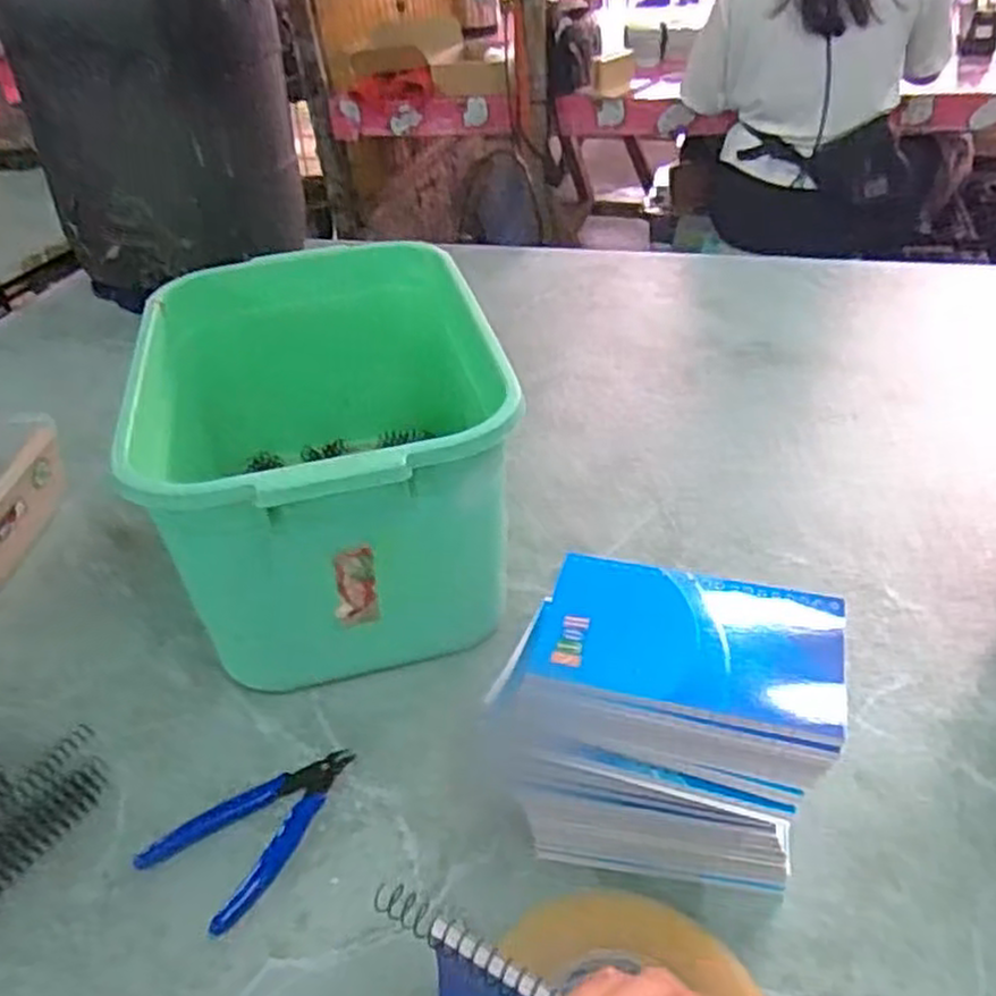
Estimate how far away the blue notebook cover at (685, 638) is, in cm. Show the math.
Edges: (543, 608), (845, 677)
True span across the line of sight ≈ 13.9 cm
Apparent span = √((845 − 543)² + (677 − 608)²) = 310 px
Focal length ≈ 840 px
Distance = focal length × true span / apparent span = 840 × 13.9 / 310 = 37.7 cm
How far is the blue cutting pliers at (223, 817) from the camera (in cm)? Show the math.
Edges: (134, 867), (352, 753)
True span across the line of sight ≈ 14.5 cm
Apparent span = √((352 − 134)² + (867 − 753)²) = 246 px
Distance = focal length × true span / apparent span = 840 × 14.5 / 246 = 49.5 cm
